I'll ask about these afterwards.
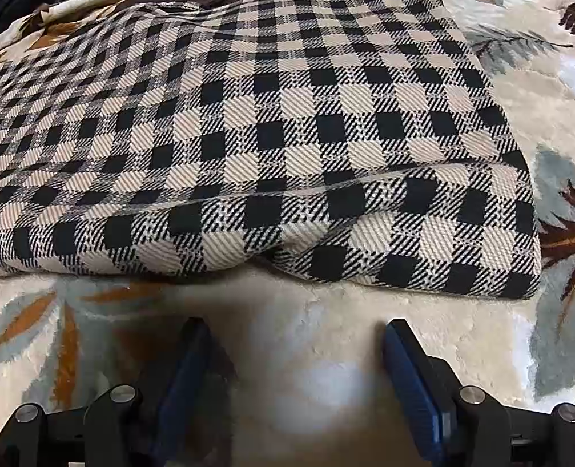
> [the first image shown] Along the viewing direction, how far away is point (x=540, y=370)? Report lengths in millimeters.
104
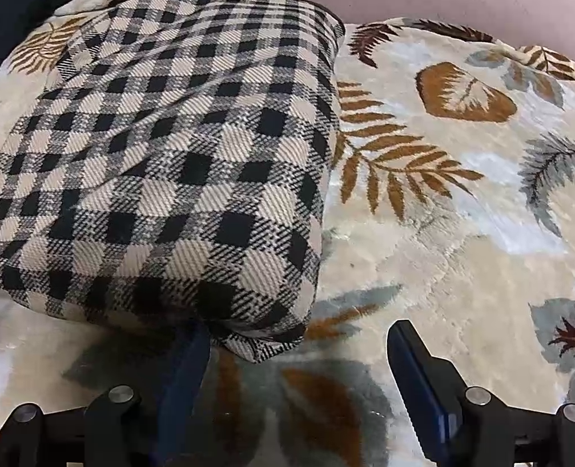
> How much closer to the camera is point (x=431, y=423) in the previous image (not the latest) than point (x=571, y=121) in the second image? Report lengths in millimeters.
270
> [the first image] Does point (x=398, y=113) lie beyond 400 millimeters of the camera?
No
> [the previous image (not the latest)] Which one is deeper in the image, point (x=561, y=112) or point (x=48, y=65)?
point (x=48, y=65)
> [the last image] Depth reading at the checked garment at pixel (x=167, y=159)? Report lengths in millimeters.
132
